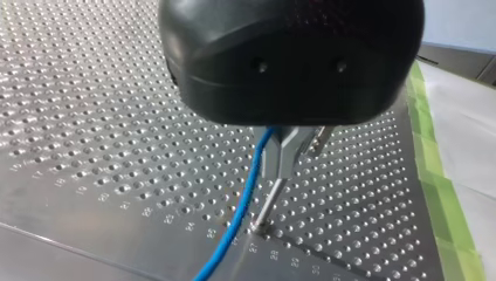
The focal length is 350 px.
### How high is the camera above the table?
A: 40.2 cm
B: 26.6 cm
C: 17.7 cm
B

